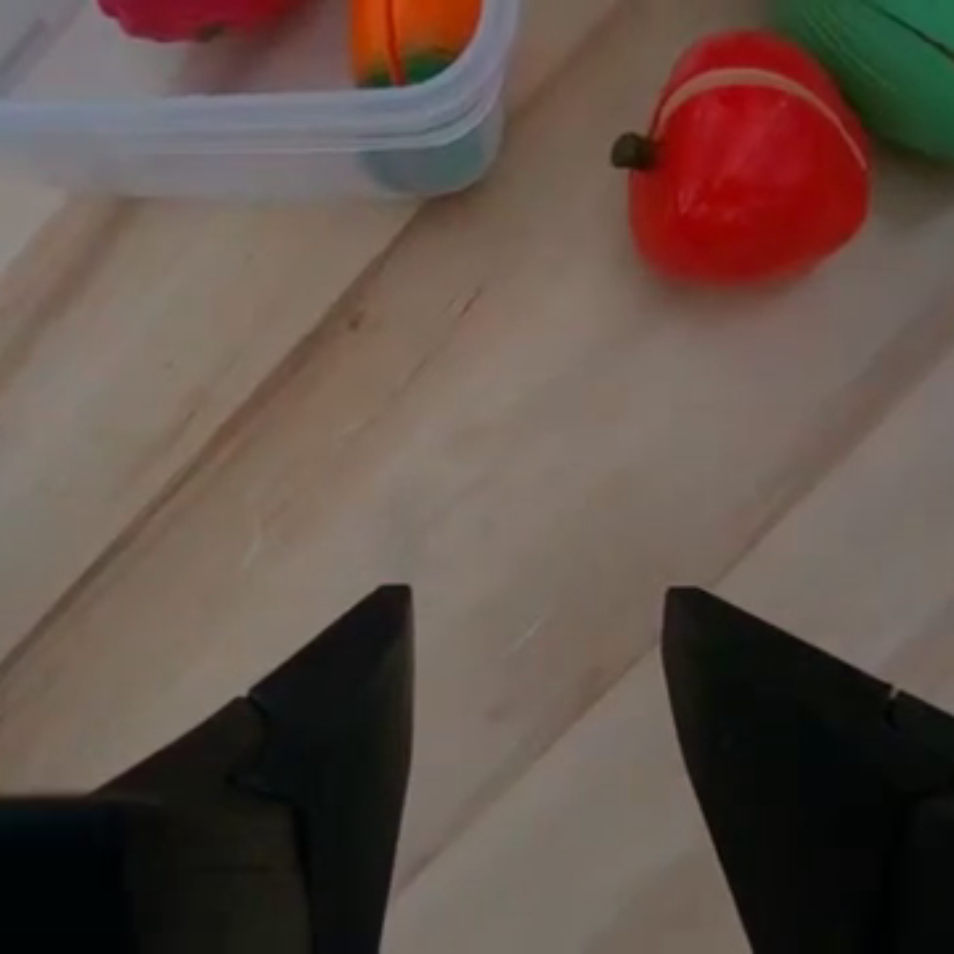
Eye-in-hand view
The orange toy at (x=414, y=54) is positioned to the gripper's left.
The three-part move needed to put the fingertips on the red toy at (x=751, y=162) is 6 cm right, 6 cm up and 12 cm forward.
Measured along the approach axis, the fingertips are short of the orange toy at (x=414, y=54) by 15 cm.
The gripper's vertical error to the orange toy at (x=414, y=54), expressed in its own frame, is 9 cm up.
